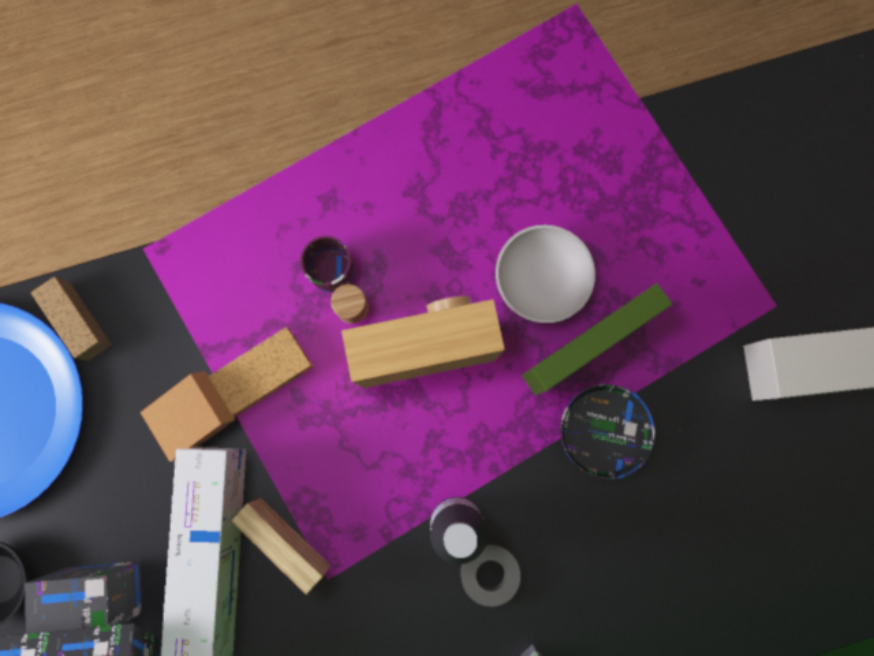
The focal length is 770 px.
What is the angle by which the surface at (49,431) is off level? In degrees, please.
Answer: approximately 5°
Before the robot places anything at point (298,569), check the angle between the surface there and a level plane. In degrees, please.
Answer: approximately 0°
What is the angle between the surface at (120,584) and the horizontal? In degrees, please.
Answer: approximately 90°
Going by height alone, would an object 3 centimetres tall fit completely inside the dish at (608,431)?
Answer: no
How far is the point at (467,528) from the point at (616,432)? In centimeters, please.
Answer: approximately 23 centimetres
